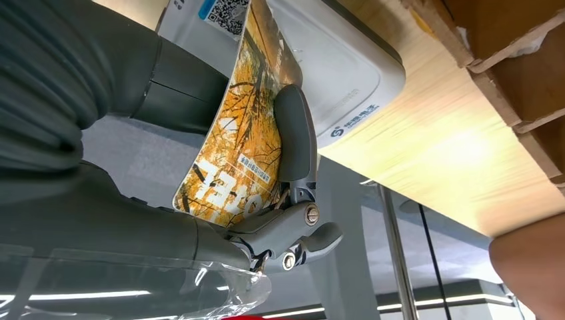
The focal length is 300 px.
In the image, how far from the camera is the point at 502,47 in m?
0.082

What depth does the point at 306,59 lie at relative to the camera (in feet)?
0.491

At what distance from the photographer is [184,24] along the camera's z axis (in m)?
0.134

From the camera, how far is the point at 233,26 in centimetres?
13.6

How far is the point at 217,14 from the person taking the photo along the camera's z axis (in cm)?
13.1

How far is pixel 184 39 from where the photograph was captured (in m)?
0.140

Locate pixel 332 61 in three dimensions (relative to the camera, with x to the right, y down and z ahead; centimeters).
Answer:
(2.5, -4.9, 15.1)

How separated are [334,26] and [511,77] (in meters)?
0.073

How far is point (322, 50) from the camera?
145 millimetres

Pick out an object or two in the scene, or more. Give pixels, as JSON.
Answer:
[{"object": "white card reader", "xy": [334, 74]}]

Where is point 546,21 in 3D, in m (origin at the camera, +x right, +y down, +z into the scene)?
(0.068, -0.035, 0.076)

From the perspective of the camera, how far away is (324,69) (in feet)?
0.511
